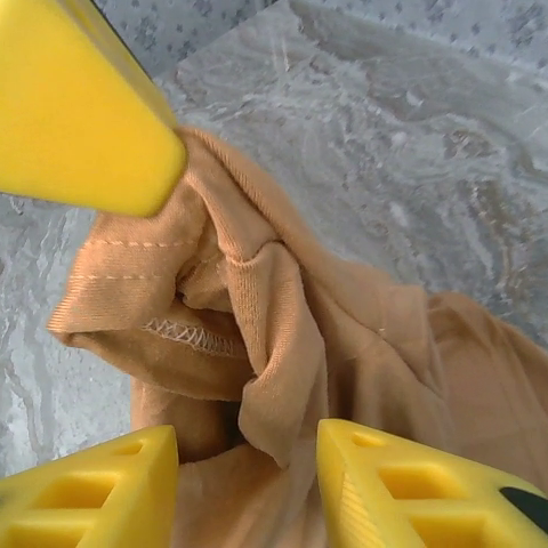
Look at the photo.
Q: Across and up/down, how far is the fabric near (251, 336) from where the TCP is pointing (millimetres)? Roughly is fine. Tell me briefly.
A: Just 1 millimetre right and 20 millimetres up.
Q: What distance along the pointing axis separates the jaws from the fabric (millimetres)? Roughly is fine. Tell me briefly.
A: 10 millimetres.
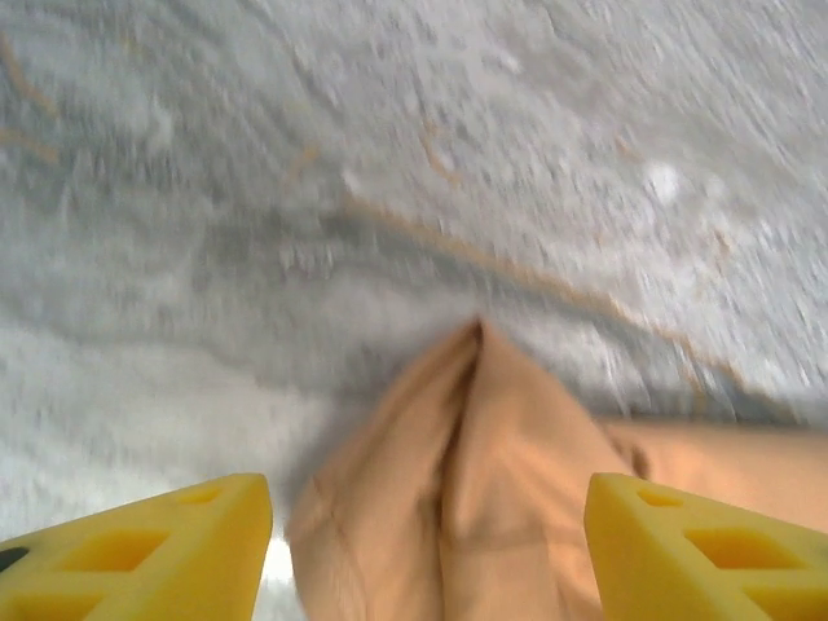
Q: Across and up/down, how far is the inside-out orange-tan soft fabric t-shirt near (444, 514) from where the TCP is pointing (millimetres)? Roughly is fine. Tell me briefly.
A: Just 4 millimetres right and 21 millimetres down.
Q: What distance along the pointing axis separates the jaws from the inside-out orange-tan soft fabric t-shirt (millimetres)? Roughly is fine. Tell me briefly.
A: 17 millimetres.
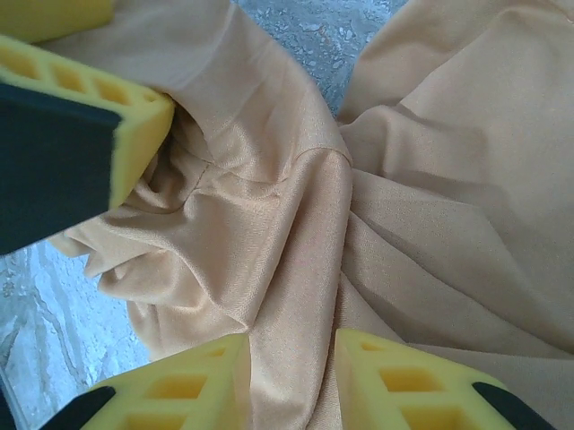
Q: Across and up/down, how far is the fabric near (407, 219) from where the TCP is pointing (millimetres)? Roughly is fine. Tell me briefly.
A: Just 42 millimetres right and 16 millimetres up.
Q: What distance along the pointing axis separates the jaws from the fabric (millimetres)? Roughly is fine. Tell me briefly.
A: 45 millimetres.
